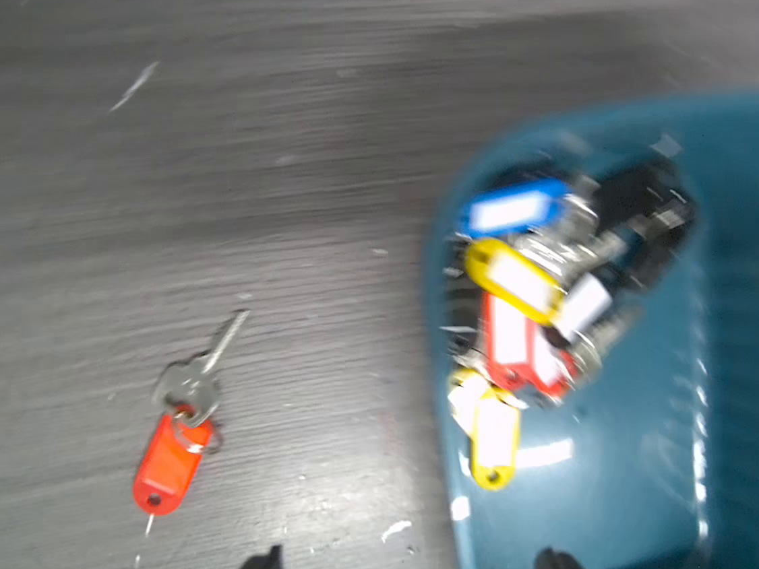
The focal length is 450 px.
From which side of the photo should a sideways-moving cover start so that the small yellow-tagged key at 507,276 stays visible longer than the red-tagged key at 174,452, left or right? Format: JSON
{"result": "left"}
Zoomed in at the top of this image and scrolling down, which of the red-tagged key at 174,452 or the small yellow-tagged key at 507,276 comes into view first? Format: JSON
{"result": "the small yellow-tagged key"}
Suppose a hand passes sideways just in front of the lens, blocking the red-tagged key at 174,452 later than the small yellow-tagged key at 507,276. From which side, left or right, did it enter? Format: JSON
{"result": "right"}
